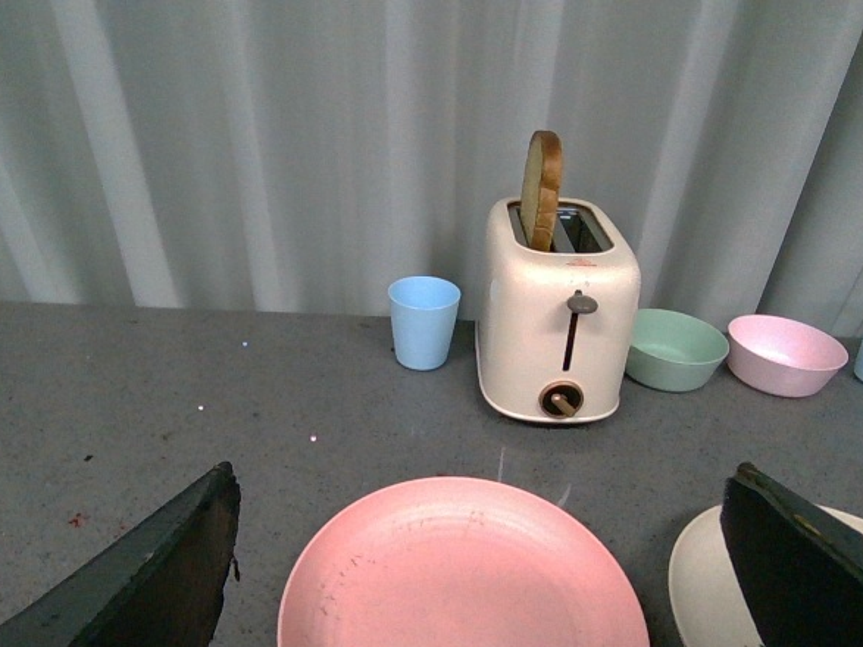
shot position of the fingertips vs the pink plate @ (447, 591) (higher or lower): higher
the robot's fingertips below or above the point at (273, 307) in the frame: below
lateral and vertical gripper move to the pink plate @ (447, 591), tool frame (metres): right 0.007, down 0.269
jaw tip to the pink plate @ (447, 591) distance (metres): 0.330
